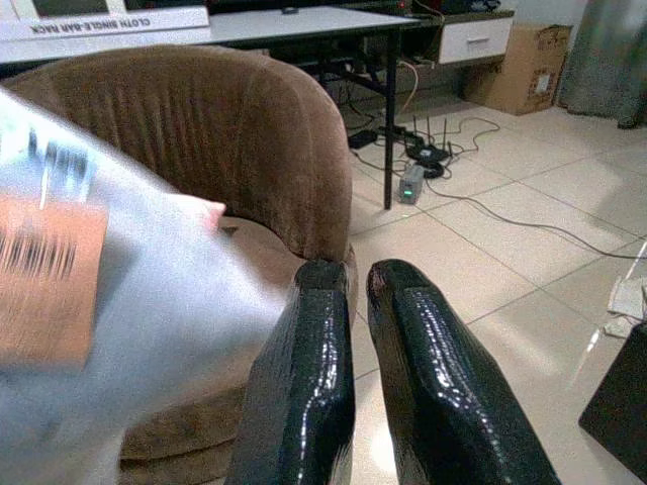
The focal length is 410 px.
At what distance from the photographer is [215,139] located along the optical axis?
35.34 inches

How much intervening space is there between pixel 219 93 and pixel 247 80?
0.067 metres

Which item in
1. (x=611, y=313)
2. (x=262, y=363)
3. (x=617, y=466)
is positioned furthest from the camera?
(x=611, y=313)

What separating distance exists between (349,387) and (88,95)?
40.75 inches

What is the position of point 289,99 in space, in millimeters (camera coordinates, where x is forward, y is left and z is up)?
(792, 59, 268)

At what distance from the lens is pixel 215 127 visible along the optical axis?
89.3 cm

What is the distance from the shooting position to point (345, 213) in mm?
733

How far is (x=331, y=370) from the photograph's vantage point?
0.061 metres

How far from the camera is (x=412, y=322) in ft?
0.229

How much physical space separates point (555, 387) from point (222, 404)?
77.4 cm

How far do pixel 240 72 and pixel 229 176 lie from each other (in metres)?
0.222

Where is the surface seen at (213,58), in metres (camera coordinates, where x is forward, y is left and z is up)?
(0.903, 0.234, 0.396)

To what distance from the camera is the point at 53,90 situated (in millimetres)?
888

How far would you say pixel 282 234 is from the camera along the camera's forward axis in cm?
79.7

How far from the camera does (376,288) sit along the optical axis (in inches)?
3.55

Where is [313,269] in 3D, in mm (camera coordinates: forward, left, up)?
(92, 1, -7)

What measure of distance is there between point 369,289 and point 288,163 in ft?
2.187

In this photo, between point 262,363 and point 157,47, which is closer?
point 262,363

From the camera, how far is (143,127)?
0.909m

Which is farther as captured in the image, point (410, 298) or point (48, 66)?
point (48, 66)

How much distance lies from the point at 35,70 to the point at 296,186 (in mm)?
655

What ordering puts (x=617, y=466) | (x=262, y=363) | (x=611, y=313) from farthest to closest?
1. (x=611, y=313)
2. (x=617, y=466)
3. (x=262, y=363)
